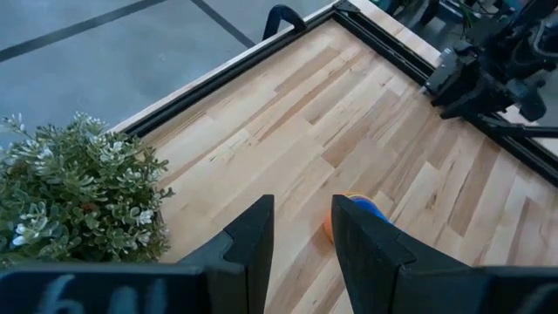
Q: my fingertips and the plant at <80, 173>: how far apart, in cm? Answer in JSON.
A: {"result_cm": 20.1}
